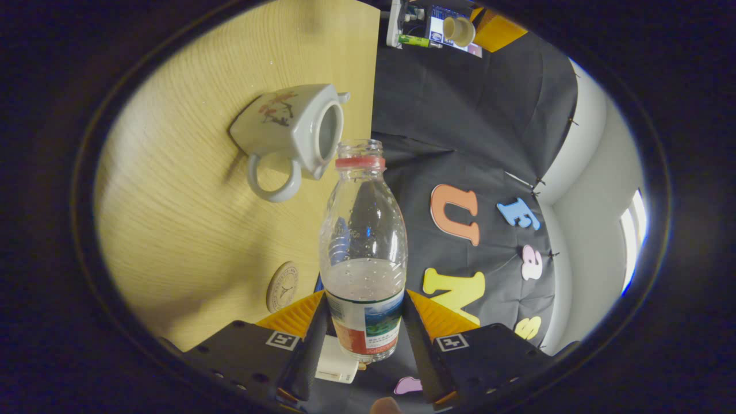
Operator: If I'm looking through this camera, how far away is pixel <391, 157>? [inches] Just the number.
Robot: 40.1
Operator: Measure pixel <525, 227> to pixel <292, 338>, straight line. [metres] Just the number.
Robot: 1.404
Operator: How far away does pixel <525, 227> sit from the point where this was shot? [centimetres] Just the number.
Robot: 92.0
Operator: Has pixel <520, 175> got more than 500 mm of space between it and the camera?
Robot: Yep.
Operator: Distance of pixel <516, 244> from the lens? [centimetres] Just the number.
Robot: 81.9
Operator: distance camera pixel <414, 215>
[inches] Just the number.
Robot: 31.1
